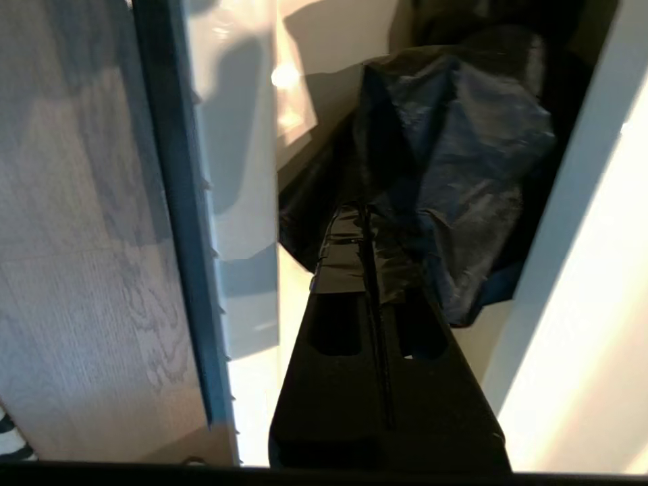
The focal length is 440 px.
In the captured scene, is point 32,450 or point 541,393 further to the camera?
point 32,450

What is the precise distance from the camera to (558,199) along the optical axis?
17.0 cm

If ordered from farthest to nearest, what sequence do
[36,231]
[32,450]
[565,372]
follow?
1. [32,450]
2. [36,231]
3. [565,372]

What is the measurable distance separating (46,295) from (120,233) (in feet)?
0.435

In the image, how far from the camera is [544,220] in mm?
179

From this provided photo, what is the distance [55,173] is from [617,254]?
530 millimetres

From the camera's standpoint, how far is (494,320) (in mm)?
222

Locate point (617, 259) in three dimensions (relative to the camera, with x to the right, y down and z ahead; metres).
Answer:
(0.123, 0.007, 0.182)

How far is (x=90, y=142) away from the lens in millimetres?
480

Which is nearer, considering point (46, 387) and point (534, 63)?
point (534, 63)

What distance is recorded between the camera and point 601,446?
0.314 m

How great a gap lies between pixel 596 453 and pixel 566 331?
18.6cm

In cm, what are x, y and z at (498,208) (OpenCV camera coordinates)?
(7.0, -1.4, 17.5)

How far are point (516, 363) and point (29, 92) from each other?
49.8 centimetres

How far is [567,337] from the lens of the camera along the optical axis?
20.7 centimetres

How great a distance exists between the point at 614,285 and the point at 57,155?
522mm

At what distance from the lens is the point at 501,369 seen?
8.79 inches

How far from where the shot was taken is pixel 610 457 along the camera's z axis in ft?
1.096

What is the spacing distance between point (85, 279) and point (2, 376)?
202mm

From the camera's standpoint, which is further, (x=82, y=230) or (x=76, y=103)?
(x=82, y=230)

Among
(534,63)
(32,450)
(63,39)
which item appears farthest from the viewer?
(32,450)

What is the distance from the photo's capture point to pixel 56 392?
0.653 metres

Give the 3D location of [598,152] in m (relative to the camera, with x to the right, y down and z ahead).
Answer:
(0.095, -0.031, 0.151)
